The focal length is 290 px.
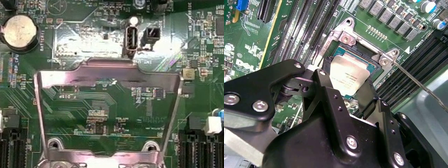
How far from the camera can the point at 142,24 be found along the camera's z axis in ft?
0.581

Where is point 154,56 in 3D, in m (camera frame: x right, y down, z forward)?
(0.025, -0.016, 0.174)

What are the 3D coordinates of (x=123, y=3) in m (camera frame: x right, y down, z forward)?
(0.007, -0.049, 0.179)

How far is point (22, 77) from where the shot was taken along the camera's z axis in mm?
167

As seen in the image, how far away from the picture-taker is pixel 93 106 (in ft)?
0.545

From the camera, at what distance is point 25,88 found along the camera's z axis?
0.166m

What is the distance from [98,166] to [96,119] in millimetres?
27

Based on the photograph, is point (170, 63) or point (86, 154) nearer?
point (86, 154)

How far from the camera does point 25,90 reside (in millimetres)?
165

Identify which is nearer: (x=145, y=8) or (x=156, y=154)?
(x=156, y=154)

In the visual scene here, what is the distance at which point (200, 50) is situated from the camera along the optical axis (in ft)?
0.578

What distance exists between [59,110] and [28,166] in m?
0.037

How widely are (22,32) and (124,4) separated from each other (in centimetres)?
6.4

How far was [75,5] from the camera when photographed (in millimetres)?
177

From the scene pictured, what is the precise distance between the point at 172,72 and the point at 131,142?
4.8cm

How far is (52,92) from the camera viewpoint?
6.55 inches

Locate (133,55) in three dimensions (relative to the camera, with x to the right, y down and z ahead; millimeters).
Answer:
(12, -17, 171)

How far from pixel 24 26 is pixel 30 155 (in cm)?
7.5

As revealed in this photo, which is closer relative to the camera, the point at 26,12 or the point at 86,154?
the point at 86,154

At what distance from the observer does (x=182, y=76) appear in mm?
172

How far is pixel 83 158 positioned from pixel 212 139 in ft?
0.232
